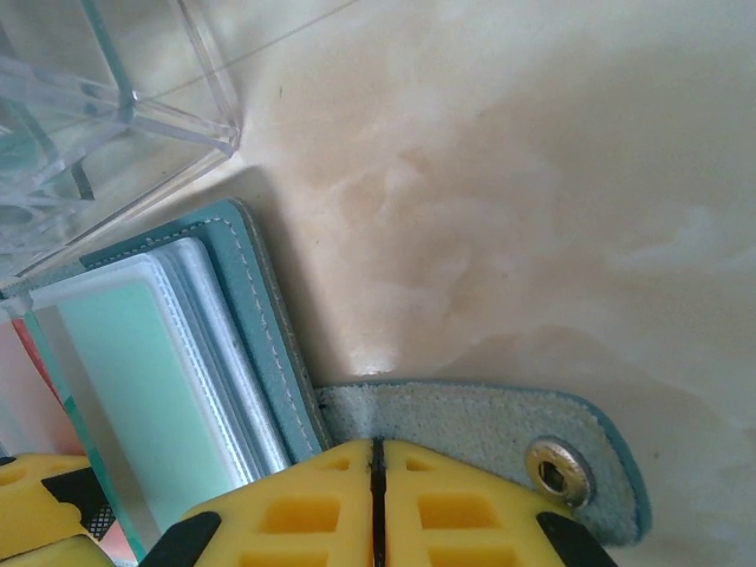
<question>What's the sideways correction so the jaws line up with the metal snap @ (552, 470)? Measure in centimetres. No need to be exact. Format: JSON Use signs: + is right.</question>
<answer>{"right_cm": 3}</answer>
